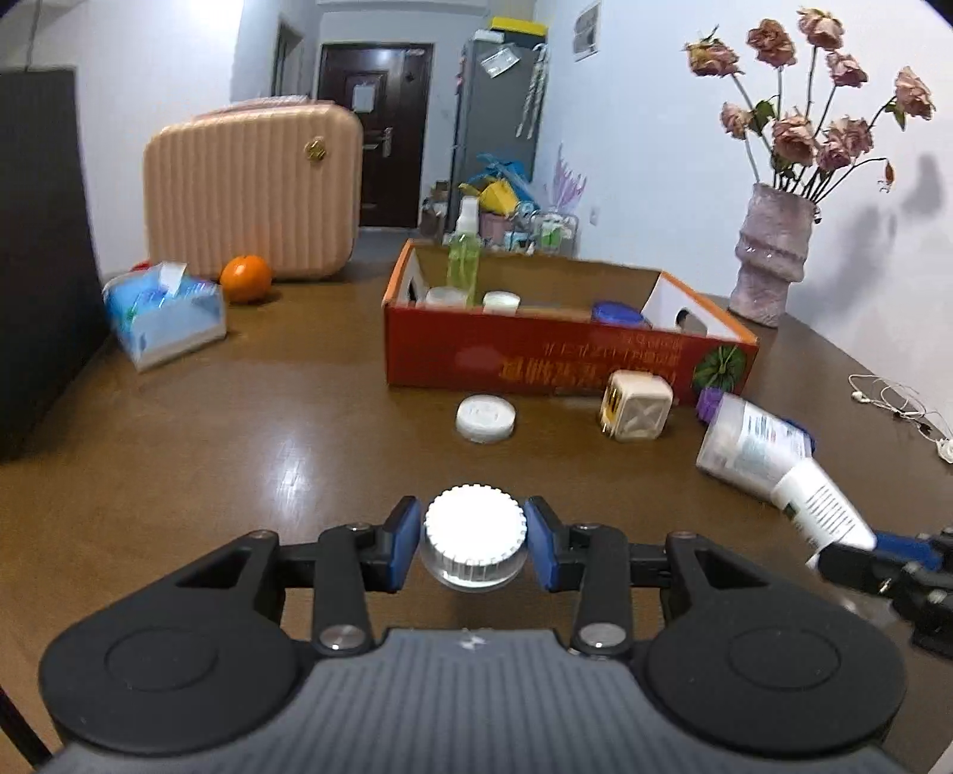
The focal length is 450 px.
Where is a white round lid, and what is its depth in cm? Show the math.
Location: (485, 418)
Opposite edges: (455, 419), (515, 419)
Size in pixels = 515 - 455 = 60 px
Physical size ≈ 4.2 cm
Distance = focal length * physical size / size in pixels = 450 * 4.2 / 60 = 31.5 cm
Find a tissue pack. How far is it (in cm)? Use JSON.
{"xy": [163, 313], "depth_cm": 32.8}
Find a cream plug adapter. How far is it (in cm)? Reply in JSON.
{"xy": [635, 405], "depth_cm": 30.2}
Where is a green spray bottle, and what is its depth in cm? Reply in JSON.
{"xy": [463, 259], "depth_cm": 47.5}
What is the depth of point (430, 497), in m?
0.249
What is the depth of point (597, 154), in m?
1.799
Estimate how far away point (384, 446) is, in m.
0.284
